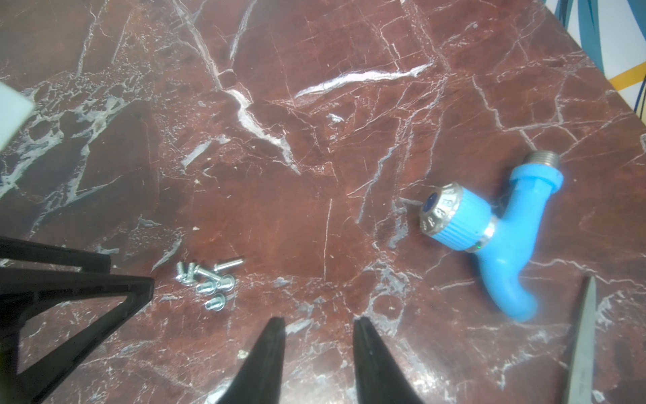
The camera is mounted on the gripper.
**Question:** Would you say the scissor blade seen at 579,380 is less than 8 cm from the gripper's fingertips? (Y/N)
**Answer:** N

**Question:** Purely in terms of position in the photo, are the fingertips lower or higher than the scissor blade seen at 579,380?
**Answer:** higher

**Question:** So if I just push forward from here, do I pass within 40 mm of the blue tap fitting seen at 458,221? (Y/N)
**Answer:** N

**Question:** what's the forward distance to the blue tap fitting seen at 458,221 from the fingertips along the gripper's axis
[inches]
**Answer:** 2.4

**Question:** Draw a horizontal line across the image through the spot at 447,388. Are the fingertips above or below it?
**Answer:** above

